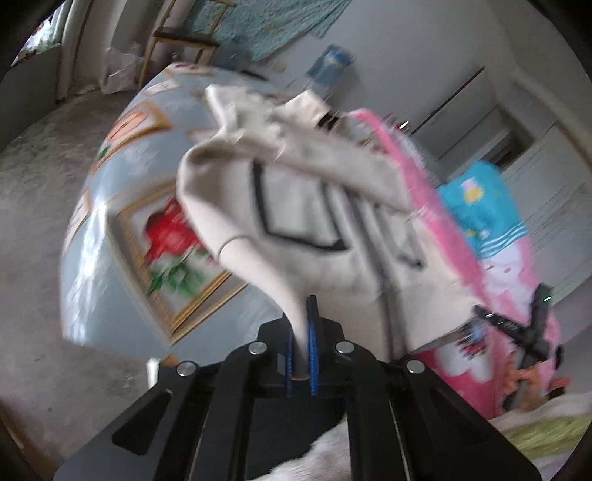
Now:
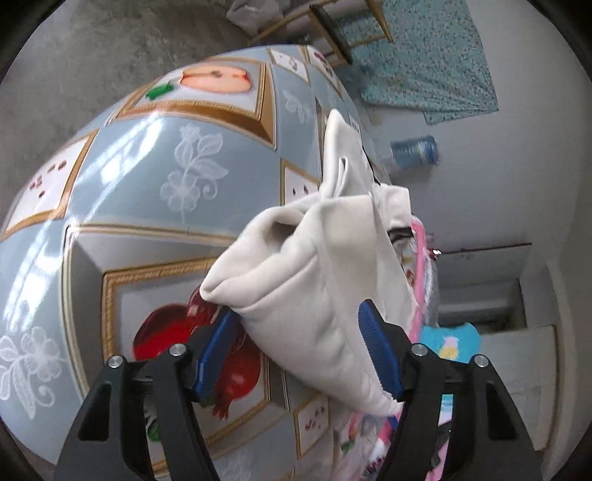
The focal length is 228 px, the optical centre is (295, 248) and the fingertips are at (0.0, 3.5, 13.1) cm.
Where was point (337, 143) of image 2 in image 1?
[221, 101]
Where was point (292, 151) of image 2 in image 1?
[191, 124]
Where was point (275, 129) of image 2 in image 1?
[173, 122]
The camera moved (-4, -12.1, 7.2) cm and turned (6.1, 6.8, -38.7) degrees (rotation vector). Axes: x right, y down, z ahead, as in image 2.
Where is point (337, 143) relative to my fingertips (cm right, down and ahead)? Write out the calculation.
Match in image 1: (221, 101)
Lens distortion: too large to triangulate
Depth by eye ≈ 25.4 cm
Right of the camera ≈ 5.1 cm
Down from the camera ≈ -12.8 cm
From the fingertips = (right, down, depth) - fingertips = (5.1, -12.8, 25.4) - (0.0, 3.5, 13.1) = (5.1, -16.3, 12.3) cm
Between the fingers? no
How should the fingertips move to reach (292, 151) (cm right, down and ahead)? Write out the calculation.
Match in image 1: (191, 124)
Lens distortion: too large to triangulate
Depth by eye ≈ 19.4 cm
Right of the camera ≈ -0.3 cm
Down from the camera ≈ -8.9 cm
From the fingertips = (right, down, depth) - fingertips = (-0.3, -8.9, 19.4) - (0.0, 3.5, 13.1) = (-0.3, -12.4, 6.3) cm
Between the fingers? no
